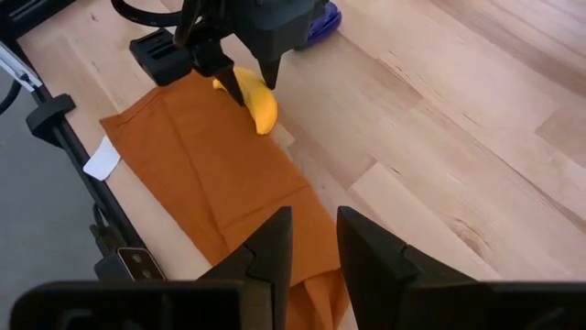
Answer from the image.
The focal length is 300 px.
Query: How much farther from the viewer is point (16, 80) than point (217, 188)?
Result: 8.1 cm.
Query: Estimate the extra distance from the camera to point (79, 67) compared with point (581, 219).
Result: 13.8 cm.
Query: Need depth of point (372, 192) from the camera.
Result: 30.5 cm.
Query: please estimate depth for point (562, 269)
Result: 26.1 cm.
Query: Along the viewing direction, how far away is point (483, 118)?
Result: 31.7 cm.
Query: what is distance between point (483, 118) and point (562, 269)
Result: 15.7 cm.
